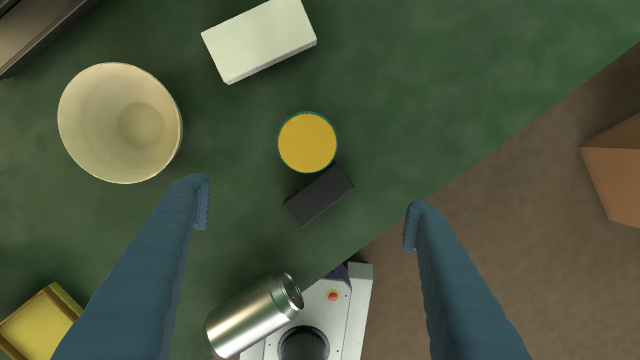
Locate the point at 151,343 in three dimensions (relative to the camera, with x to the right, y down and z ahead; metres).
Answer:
(-0.042, 0.041, 0.075)

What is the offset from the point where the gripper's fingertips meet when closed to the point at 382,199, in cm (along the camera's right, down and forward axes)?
(9.5, -0.4, 10.0)

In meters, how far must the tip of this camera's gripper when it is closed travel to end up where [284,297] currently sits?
0.126

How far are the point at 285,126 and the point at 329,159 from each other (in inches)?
2.06

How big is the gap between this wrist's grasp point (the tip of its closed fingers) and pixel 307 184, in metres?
0.069

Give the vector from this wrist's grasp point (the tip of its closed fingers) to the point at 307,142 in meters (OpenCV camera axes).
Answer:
(-0.001, -0.066, -0.015)

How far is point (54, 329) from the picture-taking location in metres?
0.399

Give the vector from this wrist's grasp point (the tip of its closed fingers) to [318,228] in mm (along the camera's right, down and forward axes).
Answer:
(9, 35, 102)

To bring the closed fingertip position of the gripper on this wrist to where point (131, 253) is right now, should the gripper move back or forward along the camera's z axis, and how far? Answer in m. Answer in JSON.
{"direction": "back", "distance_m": 0.181}

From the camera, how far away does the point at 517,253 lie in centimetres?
135.8

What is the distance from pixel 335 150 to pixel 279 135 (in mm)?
55

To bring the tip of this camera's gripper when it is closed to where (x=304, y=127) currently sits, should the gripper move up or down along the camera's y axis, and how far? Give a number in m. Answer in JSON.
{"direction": "up", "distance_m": 0.080}

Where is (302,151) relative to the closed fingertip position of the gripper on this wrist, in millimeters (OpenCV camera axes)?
(-5, -57, -13)

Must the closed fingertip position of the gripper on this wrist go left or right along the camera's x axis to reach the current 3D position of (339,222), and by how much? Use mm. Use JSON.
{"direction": "right", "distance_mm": 38}

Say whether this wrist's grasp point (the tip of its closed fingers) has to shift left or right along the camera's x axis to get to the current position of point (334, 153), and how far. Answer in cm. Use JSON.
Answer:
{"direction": "right", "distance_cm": 2.5}

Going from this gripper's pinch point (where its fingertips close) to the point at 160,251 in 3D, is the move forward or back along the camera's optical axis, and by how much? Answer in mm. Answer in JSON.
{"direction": "back", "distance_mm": 176}

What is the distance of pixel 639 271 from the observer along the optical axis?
1.393 meters

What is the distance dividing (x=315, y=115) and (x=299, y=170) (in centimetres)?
5.5

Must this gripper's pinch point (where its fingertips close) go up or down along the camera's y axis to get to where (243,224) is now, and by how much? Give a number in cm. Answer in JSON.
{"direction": "down", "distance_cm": 2.9}

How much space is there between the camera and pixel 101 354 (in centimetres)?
6.8
